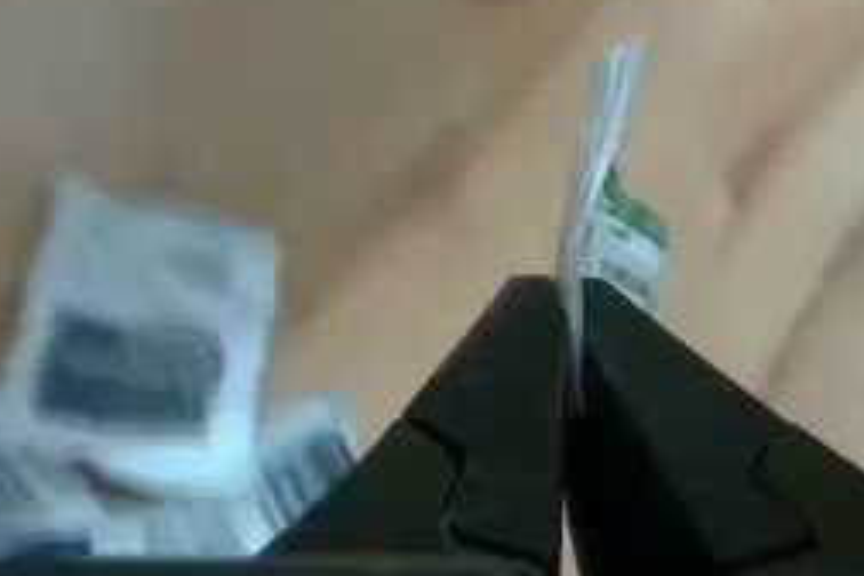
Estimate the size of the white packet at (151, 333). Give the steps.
True span ≈ 5.4 cm
Edge pixels: (111, 478), (186, 211)
Span in pixels = √((186 - 111)² + (478 - 211)²) = 277 px
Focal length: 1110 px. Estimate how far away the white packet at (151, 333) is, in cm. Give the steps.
Distance = focal length · true span / span in pixels = 1110 · 5.4 / 277 = 21.6 cm
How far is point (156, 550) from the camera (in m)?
0.215
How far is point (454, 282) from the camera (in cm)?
27.5
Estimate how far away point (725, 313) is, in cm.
34.0
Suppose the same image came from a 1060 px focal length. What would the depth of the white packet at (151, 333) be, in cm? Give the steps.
Distance = focal length · true span / span in pixels = 1060 · 5.4 / 277 = 20.7 cm
